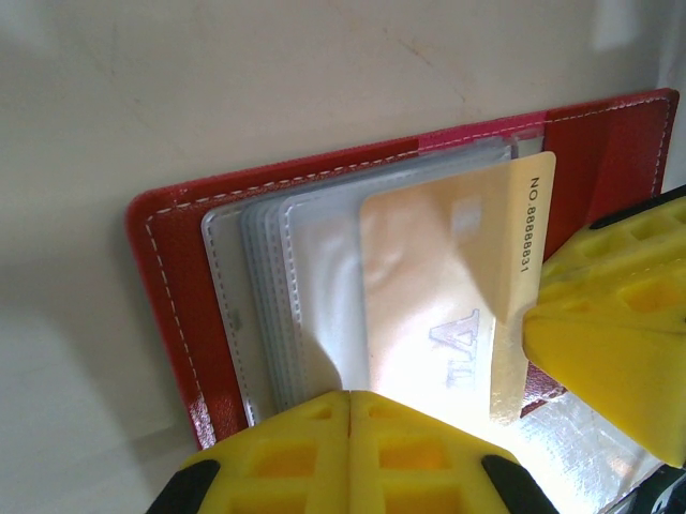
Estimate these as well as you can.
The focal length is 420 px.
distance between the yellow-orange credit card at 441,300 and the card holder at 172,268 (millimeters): 57
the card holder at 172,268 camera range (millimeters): 71
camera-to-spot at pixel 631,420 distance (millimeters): 93
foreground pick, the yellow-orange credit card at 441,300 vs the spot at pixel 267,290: spot at pixel 267,290
